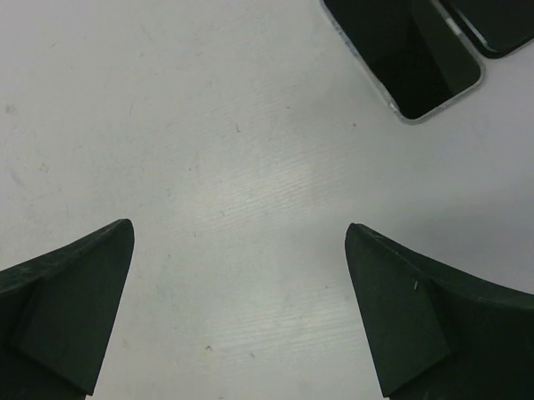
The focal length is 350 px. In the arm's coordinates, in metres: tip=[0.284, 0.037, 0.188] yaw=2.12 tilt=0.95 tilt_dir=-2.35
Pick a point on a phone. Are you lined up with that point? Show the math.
Phone: pixel (420, 60)
Spot straight below the gripper: (306, 213)
Gap right in the picture ≈ 0.099 m
Gap up in the picture ≈ 0.131 m
Picture right, in the arm's axes = (cos(yaw), sin(yaw)) = (cos(2.12), sin(2.12)) = (-0.522, 0.853)
Picture up, in the arm's axes = (-sin(yaw), cos(yaw)) = (-0.853, -0.522)
Move = gap right × picture right + gap up × picture up = 0.099 × (-0.522, 0.853) + 0.131 × (-0.853, -0.522) = (-0.163, 0.016) m
Goal = tip + move = (0.284, 0.037) + (-0.163, 0.016) = (0.121, 0.053) m
Distance to move = √((-0.163)² + 0.016²) = 0.164 m
Lined up (within 0.02 m)? 0.164 ≥ 0.02, so no
